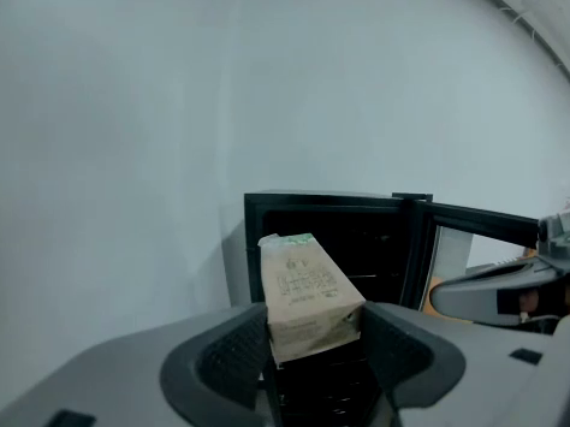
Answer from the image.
[request] 23mm wide hole, the carton pass or not
Return a boolean.
[reply] False
[request] I want to know how far the carton is from the camera. Report lengths in mm.
[reply] 98mm.
